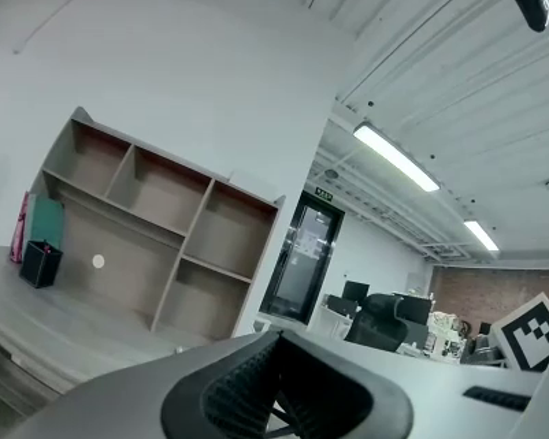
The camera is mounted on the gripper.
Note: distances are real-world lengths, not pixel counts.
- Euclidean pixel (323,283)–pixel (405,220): 6.8 ft
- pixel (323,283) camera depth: 12.0 ft
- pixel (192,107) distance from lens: 2.7 ft
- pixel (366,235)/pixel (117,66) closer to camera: pixel (117,66)
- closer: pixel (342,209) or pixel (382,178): pixel (382,178)
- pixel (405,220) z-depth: 12.1 ft
